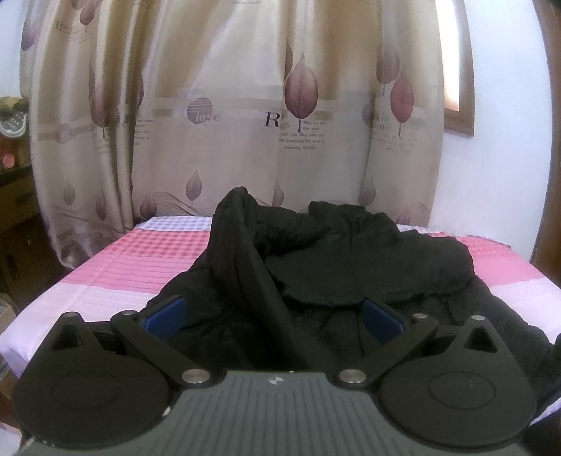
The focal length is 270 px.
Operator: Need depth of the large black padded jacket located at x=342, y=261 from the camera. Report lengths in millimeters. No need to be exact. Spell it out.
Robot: four hundred thirty-four millimetres
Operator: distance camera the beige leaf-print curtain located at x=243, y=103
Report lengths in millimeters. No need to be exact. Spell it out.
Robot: six hundred seventy millimetres
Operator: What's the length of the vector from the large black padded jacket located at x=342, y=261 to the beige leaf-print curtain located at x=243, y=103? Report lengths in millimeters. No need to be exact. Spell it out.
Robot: five hundred five millimetres
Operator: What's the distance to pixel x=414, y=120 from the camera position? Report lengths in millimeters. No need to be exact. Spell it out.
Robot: six hundred thirteen millimetres
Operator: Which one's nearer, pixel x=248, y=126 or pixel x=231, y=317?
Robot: pixel x=231, y=317
